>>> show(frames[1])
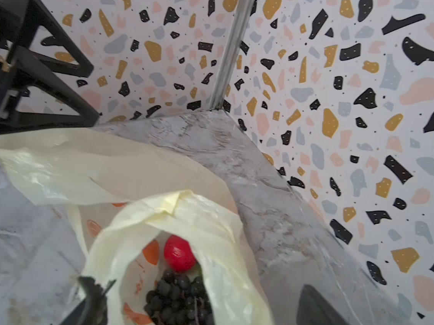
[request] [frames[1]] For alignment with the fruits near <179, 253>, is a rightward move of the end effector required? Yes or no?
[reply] no
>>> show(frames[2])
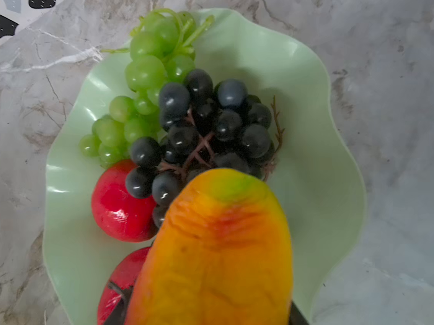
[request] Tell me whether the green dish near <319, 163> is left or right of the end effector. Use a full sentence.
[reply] Compared with the jaws, the green dish near <319, 163> is off to the right.
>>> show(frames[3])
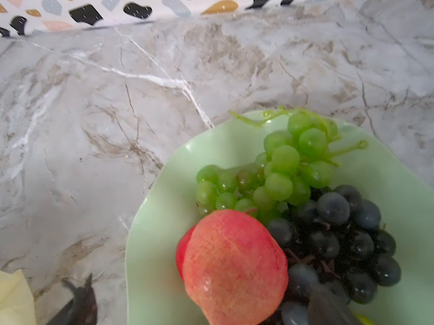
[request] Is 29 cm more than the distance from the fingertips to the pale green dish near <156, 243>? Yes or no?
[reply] yes
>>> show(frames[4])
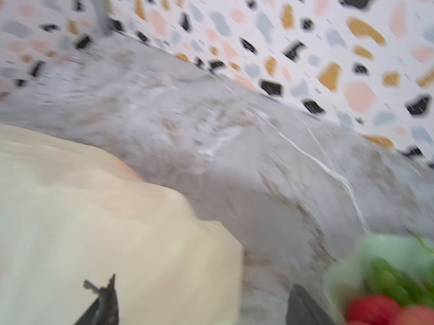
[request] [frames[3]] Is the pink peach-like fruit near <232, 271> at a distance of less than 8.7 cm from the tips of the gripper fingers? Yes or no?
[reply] yes
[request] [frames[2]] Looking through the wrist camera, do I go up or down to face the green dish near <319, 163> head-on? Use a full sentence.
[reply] In image space, the end effector points at the green dish near <319, 163> after moving up.
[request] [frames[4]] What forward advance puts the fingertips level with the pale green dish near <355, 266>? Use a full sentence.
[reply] Along the tool axis, the pale green dish near <355, 266> sits beyond the tool tip by 15.8 cm.
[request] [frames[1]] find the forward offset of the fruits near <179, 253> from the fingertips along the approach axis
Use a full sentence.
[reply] The forward offset of the fruits near <179, 253> from the gripper's fingertips along the approach axis is 25.0 cm.
